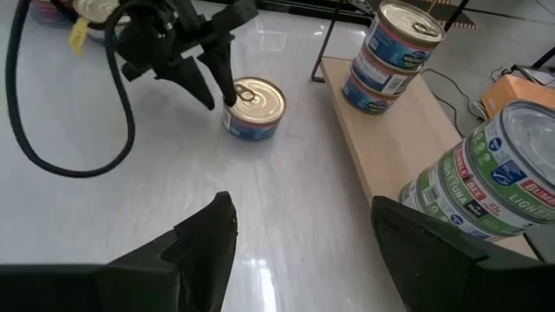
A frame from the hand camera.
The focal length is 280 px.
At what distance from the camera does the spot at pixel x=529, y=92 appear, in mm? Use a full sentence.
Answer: The range from the camera to the spot at pixel x=529, y=92 is 2159 mm.
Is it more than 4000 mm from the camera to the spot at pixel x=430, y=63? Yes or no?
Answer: no
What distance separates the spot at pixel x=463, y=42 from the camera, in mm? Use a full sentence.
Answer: From where the picture was taken, the spot at pixel x=463, y=42 is about 3041 mm away.
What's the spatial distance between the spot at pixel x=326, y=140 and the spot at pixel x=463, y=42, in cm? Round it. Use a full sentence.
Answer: The spot at pixel x=326, y=140 and the spot at pixel x=463, y=42 sit about 346 cm from each other.
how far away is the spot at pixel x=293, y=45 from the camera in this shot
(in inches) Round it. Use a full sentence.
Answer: The spot at pixel x=293, y=45 is at a depth of 22 in.
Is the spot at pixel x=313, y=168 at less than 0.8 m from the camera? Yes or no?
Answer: yes
